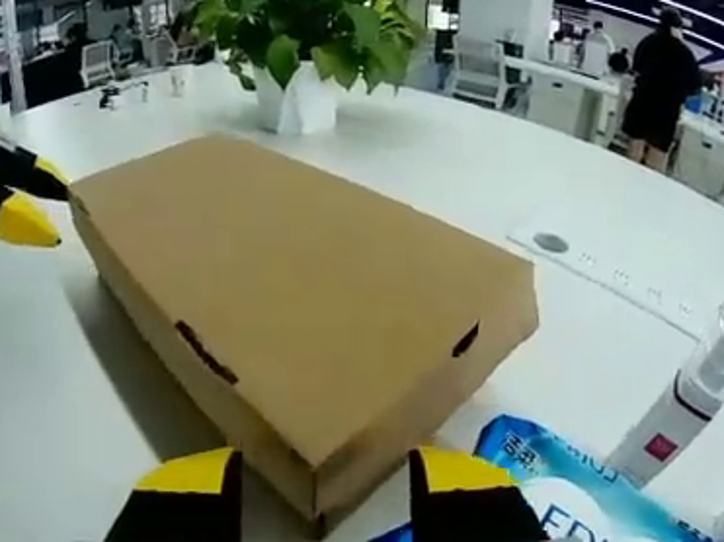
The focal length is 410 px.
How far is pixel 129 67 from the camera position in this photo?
4707mm

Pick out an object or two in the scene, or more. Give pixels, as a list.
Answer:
- white bottle (682, 398)

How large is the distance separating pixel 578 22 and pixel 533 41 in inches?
56.02

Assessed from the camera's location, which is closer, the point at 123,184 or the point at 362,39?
the point at 123,184

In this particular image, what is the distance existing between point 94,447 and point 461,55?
3464mm

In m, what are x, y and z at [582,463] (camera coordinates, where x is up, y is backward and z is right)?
(-0.090, -0.160, 0.107)

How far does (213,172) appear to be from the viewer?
10.24 inches

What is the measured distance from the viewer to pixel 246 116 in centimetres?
75.7

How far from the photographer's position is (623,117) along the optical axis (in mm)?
2089

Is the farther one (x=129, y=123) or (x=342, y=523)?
(x=129, y=123)

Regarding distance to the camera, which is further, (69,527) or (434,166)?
(434,166)

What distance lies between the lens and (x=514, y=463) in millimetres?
167

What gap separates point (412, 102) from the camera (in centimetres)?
93.2

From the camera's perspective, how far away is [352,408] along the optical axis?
0.119m

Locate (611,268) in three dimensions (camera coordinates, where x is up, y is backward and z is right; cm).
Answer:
(0.4, -38.1, 26.8)

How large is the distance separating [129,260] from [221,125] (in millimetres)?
601

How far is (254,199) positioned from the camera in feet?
0.749

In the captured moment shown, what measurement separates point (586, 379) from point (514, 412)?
71 mm
